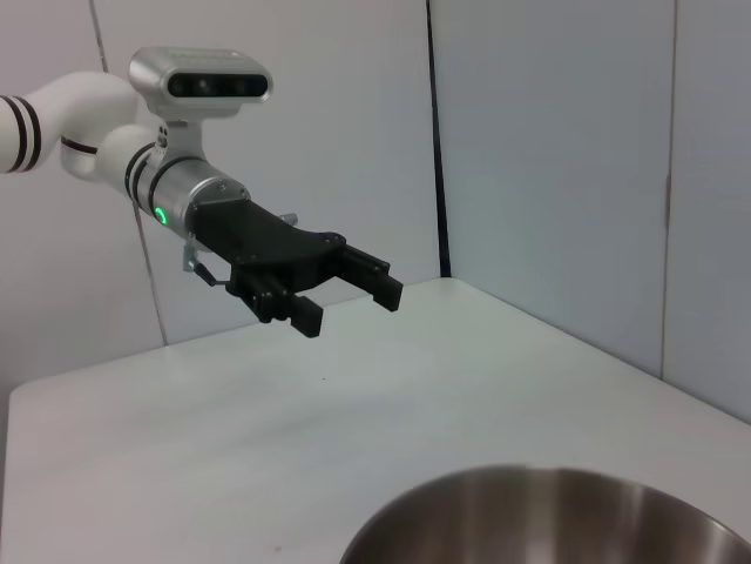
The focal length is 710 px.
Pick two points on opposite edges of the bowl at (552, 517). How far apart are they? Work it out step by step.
True size ≈ 18.3 cm
Edges: (374, 514), (708, 514)
Size in the image = 708 − 374 = 334 px
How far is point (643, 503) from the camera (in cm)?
41.1
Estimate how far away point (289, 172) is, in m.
0.917
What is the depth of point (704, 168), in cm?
60.3
